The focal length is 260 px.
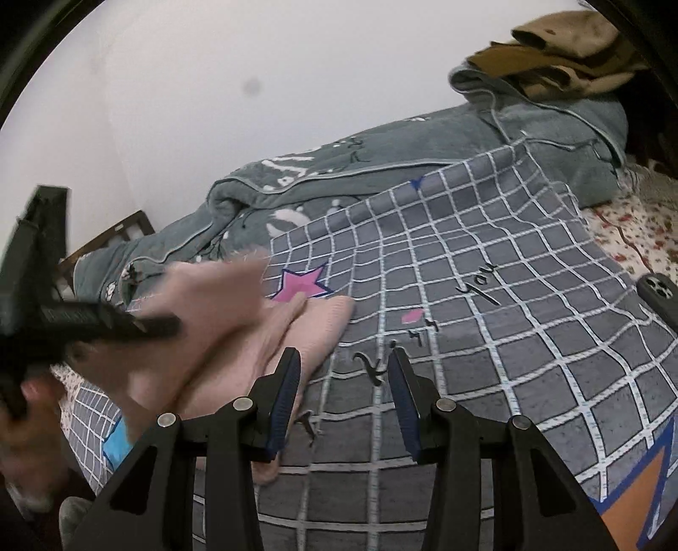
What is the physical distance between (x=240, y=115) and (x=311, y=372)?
94.2 cm

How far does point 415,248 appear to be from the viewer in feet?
1.105

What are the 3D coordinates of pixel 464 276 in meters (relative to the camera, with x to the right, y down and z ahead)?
(0.131, -0.013, 0.262)

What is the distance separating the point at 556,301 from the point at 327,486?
22.7 centimetres

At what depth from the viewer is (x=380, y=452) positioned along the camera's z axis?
12.8 centimetres

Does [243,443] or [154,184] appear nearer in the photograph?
[243,443]

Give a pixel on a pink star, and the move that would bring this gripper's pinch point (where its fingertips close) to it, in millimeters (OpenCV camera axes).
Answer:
[303,282], offset (-62, -46, 265)

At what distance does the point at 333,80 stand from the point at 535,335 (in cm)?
85.9

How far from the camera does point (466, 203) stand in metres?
0.358

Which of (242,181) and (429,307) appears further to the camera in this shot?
(242,181)

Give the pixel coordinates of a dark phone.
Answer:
(659, 297)

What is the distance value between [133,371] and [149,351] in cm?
1.8

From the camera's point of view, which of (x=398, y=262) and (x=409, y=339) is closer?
(x=409, y=339)

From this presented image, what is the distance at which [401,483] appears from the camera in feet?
0.353

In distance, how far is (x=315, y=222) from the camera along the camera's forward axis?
462 millimetres

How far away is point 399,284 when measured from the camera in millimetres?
289

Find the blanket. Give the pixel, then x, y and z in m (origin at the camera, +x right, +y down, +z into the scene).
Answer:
[509, 297], at (0.152, 0.008, 0.207)

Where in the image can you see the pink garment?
(237,322)

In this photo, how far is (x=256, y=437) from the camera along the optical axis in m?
0.064

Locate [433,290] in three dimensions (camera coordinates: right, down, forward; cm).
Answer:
(9.2, 0.2, 25.8)

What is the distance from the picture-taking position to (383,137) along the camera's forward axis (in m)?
0.492
